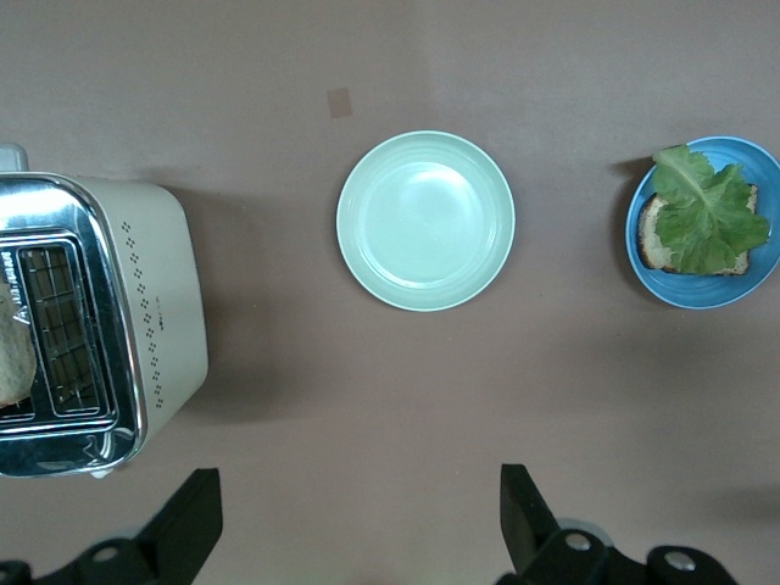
### Imagine showing someone this image flipped left-to-right; which object would they see farther left, the toaster near (104, 356) or the lettuce leaf near (708, 224)?
the lettuce leaf

### Is the lettuce leaf near (708, 224)'s pixel column index in the image higher than the toaster near (104, 356)'s?
yes

